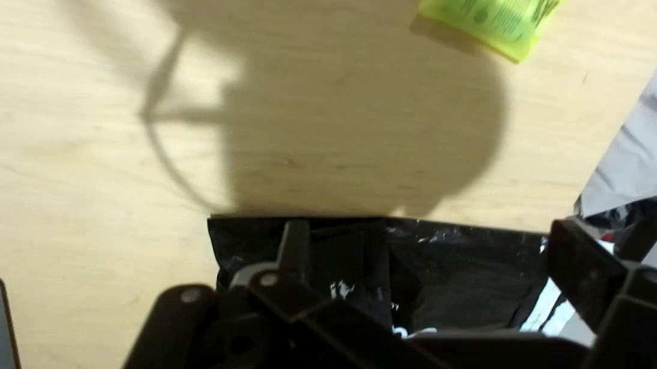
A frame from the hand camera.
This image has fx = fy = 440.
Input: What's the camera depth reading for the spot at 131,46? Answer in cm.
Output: 31.9cm
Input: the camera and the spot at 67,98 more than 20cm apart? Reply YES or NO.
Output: YES
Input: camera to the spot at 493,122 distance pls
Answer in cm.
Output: 38.1cm
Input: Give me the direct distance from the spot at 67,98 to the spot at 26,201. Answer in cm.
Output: 10.4cm
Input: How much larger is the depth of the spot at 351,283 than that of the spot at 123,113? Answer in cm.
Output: 8.2cm
